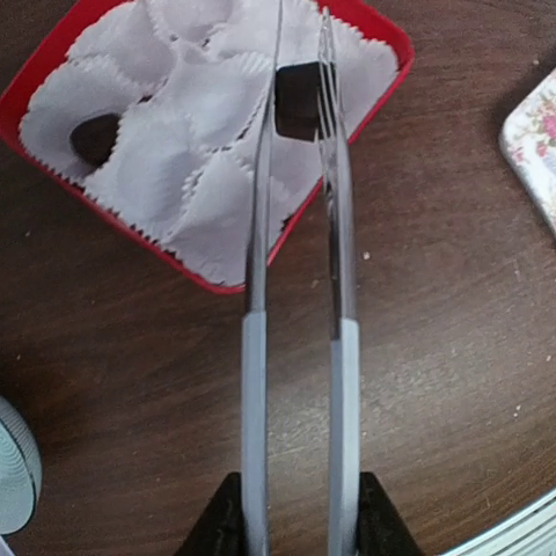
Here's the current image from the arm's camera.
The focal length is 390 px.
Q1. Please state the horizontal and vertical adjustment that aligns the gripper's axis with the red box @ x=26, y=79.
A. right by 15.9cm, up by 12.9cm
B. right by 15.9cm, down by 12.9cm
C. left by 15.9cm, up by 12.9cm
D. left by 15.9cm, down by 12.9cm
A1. C

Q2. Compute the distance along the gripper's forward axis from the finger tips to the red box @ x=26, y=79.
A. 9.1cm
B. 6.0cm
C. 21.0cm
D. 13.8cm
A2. D

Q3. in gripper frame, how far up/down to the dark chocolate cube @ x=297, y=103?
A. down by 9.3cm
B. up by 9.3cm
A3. B

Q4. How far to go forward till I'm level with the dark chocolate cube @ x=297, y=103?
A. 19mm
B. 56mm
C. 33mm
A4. B

